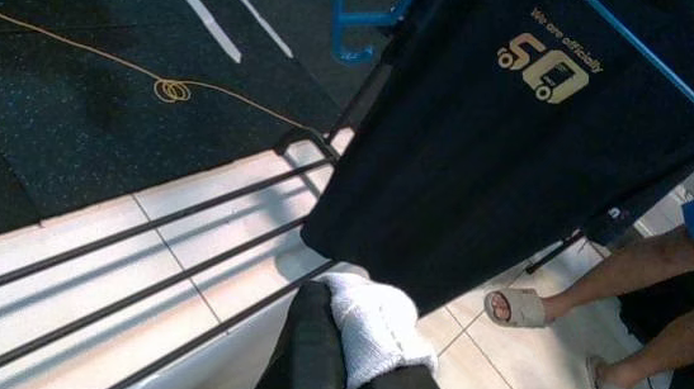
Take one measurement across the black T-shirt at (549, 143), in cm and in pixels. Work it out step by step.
True size ≈ 47.7 cm
Endpoints: (386, 49), (654, 203)
Apparent size = √((654 - 386)² + (203 - 49)²) = 309 px
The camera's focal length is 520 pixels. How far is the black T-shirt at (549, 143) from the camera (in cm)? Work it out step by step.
Distance = focal length · true size / apparent size = 520 · 47.7 / 309 = 80.3 cm
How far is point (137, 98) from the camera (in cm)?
112.7
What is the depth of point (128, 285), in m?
0.903
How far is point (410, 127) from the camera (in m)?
0.846
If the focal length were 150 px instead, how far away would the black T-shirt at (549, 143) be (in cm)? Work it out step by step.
Distance = focal length · true size / apparent size = 150 · 47.7 / 309 = 23.2 cm
